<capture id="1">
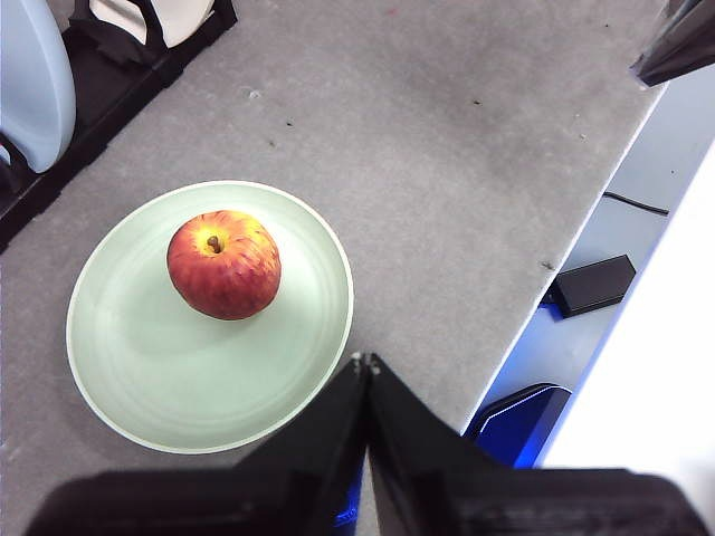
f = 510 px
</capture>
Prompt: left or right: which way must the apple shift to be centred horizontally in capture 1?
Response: right

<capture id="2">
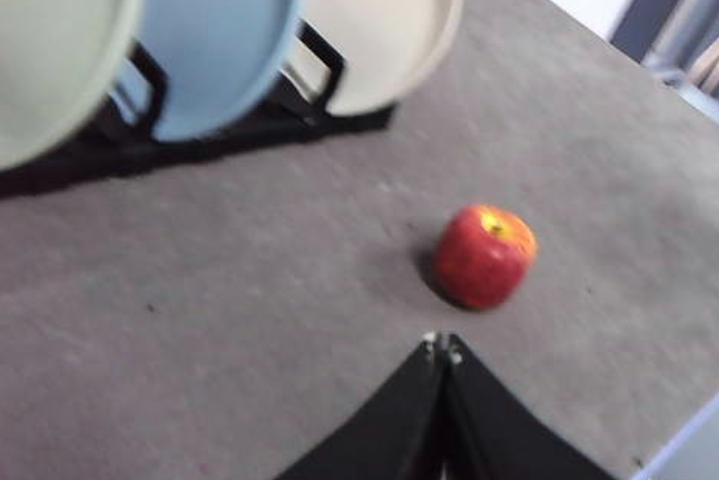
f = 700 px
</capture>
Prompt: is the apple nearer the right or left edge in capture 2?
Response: right

